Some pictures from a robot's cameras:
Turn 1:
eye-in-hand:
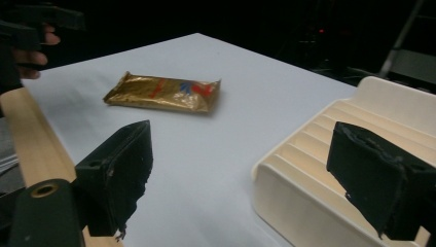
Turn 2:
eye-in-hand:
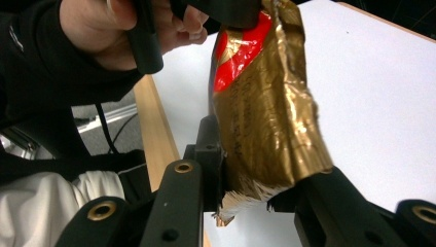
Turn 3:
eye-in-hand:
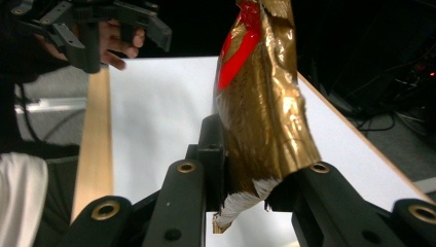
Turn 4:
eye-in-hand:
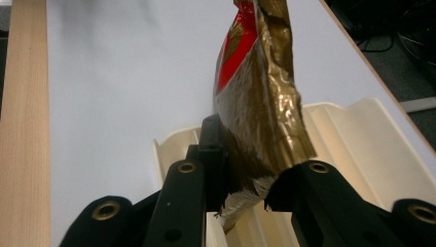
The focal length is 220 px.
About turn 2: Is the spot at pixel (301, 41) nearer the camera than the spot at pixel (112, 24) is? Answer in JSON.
{"estimate": true}

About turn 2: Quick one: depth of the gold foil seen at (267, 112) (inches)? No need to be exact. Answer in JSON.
{"estimate_in": 2}

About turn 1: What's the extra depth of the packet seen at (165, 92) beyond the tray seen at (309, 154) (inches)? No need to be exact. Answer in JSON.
{"estimate_in": 7}

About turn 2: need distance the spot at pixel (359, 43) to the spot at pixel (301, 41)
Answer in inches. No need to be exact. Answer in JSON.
{"estimate_in": 19}

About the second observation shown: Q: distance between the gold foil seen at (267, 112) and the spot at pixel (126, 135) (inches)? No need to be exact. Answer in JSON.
{"estimate_in": 52}

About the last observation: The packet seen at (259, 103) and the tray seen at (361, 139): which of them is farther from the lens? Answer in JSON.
{"estimate": "tray"}

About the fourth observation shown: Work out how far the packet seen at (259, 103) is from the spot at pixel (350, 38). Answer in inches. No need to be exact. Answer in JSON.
{"estimate_in": 19}

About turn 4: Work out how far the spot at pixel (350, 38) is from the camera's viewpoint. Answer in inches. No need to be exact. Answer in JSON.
{"estimate_in": 17}

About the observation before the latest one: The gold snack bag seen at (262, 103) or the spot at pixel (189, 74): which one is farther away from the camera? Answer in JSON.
{"estimate": "spot at pixel (189, 74)"}

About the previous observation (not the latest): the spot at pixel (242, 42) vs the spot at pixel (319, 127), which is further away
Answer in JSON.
{"estimate": "spot at pixel (319, 127)"}

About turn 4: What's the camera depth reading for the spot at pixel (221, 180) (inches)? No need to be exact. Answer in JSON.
{"estimate_in": 3}

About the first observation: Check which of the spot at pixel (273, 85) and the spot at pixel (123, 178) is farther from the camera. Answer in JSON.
{"estimate": "spot at pixel (273, 85)"}

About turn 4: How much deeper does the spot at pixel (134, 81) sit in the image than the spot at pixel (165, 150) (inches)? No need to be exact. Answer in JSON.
{"estimate_in": 3}

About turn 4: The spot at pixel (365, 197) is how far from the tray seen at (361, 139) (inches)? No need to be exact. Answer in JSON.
{"estimate_in": 3}

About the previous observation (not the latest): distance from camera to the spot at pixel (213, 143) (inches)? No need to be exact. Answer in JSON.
{"estimate_in": 3}

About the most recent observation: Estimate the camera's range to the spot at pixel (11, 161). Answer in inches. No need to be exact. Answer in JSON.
{"estimate_in": 10}

